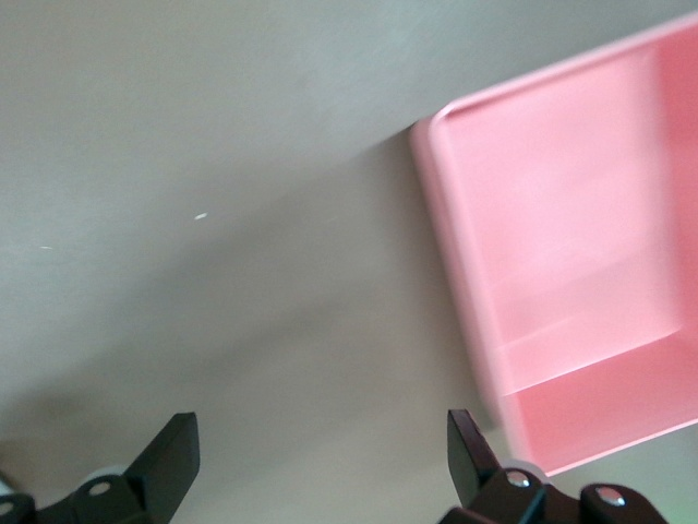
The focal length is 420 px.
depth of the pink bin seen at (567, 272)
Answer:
42 cm
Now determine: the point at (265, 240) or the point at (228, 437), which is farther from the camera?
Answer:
The point at (228, 437)
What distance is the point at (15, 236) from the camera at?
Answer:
35 cm
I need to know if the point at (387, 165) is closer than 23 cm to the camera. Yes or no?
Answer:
No
